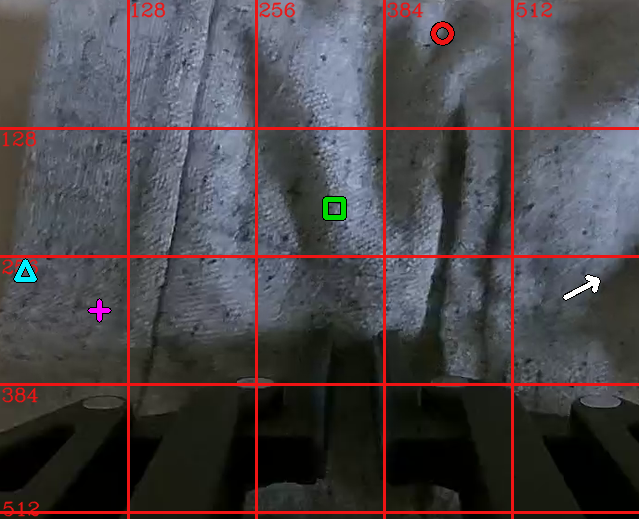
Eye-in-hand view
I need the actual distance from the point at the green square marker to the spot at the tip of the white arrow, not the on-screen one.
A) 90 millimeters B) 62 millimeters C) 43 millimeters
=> B) 62 millimeters
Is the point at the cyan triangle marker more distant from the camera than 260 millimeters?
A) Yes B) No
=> B) No
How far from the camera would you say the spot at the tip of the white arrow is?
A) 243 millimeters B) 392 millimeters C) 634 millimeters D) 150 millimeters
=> D) 150 millimeters
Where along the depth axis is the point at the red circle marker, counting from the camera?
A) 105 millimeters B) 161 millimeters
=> B) 161 millimeters
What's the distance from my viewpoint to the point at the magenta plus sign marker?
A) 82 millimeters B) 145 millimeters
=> B) 145 millimeters
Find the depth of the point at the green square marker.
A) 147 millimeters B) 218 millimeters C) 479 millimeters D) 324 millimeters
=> A) 147 millimeters
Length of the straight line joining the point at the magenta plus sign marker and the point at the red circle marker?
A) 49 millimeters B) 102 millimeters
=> B) 102 millimeters
